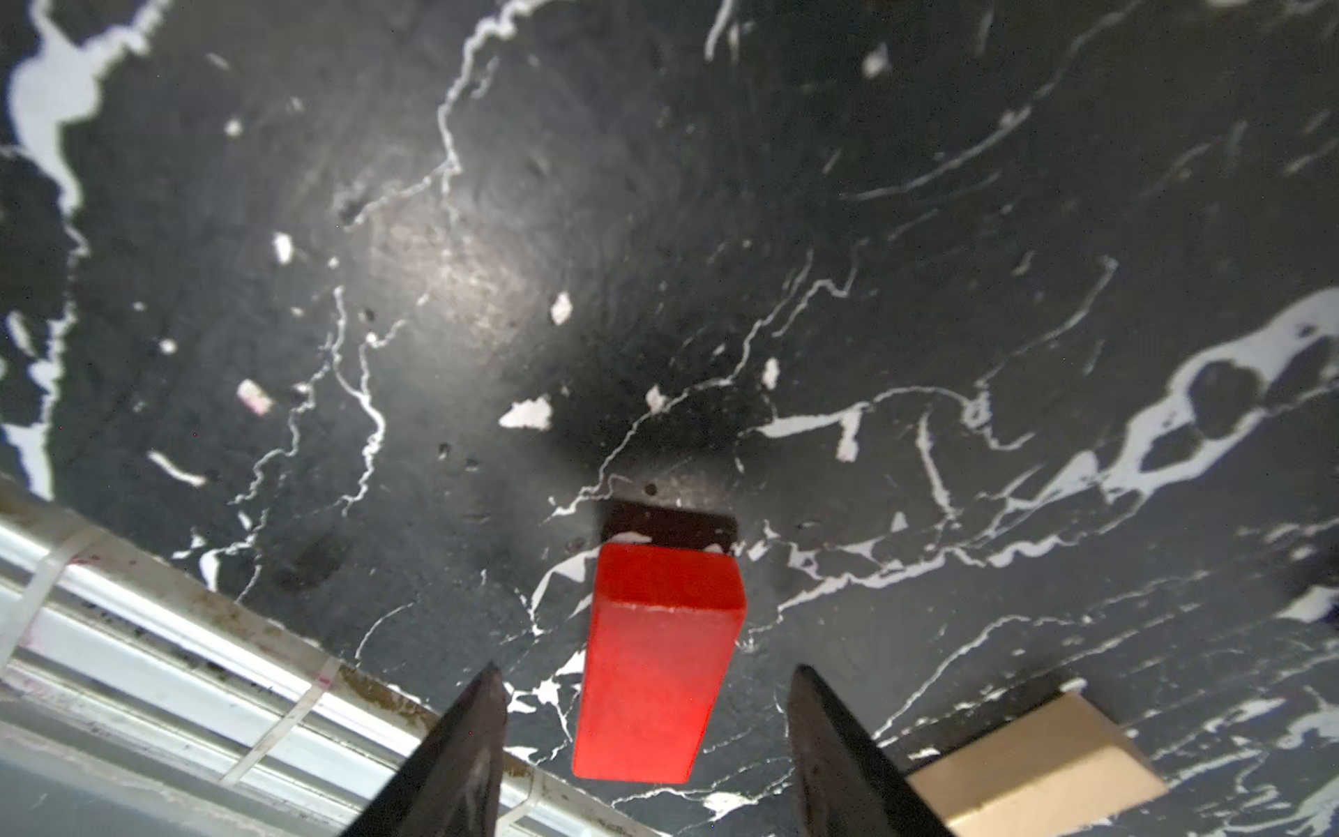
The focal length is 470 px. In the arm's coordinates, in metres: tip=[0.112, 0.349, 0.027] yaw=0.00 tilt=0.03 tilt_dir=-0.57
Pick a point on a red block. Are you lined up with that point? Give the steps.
Red block: pixel (658, 658)
Spot straight below the gripper: (652, 679)
Gap right in the image ≈ 0.002 m
Gap up in the image ≈ 0.006 m
Image right, in the arm's axes = (cos(yaw), sin(yaw)) = (cos(0.00), sin(0.00)) = (1.000, 0.000)
Image up, in the arm's axes = (-sin(yaw), cos(yaw)) = (0.000, 1.000)
Move = gap right × image right + gap up × image up = 0.002 × (1.000, 0.000) + 0.006 × (0.000, 1.000) = (0.002, 0.006) m
New position = tip + move = (0.112, 0.349) + (0.002, 0.006) = (0.114, 0.355) m
Length of the move = √(0.002² + 0.006²) = 0.006 m
Lined up (within 0.02 m)? 0.006 < 0.02, so yes
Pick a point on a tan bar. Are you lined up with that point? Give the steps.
Tan bar: pixel (1036, 754)
Spot straight below the gripper: (652, 679)
Gap right in the image ≈ 0.101 m
Gap up in the image ≈ -0.039 m
Image right, in the arm's axes = (cos(yaw), sin(yaw)) = (cos(0.00), sin(0.00)) = (1.000, 0.000)
Image up, in the arm's axes = (-sin(yaw), cos(yaw)) = (0.000, 1.000)
Move = gap right × image right + gap up × image up = 0.101 × (1.000, 0.000) + (-0.039) × (0.000, 1.000) = (0.101, -0.039) m
New position = tip + move = (0.112, 0.349) + (0.101, -0.039) = (0.213, 0.310) m
Length of the move = √(0.101² + (-0.039)²) = 0.108 m
Lined up (within 0.02 m)? 0.108 ≥ 0.02, so no
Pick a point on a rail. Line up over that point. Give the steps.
Rail: pixel (144, 637)
Spot straight below the gripper: (652, 679)
Gap right in the image ≈ -0.126 m
Gap up in the image ≈ -0.009 m (as if seen from straight overhead; perspective puts the point's pixel above the landing spot)
Image right, in the arm's axes = (cos(yaw), sin(yaw)) = (cos(0.00), sin(0.00)) = (1.000, 0.000)
Image up, in the arm's axes = (-sin(yaw), cos(yaw)) = (0.000, 1.000)
Move = gap right × image right + gap up × image up = -0.126 × (1.000, 0.000) + (-0.009) × (0.000, 1.000) = (-0.126, -0.009) m
New position = tip + move = (0.112, 0.349) + (-0.126, -0.009) = (-0.014, 0.340) m
Length of the move = √((-0.126)² + (-0.009)²) = 0.126 m
Lined up already (within 0.02 m)? 0.126 ≥ 0.02, so no
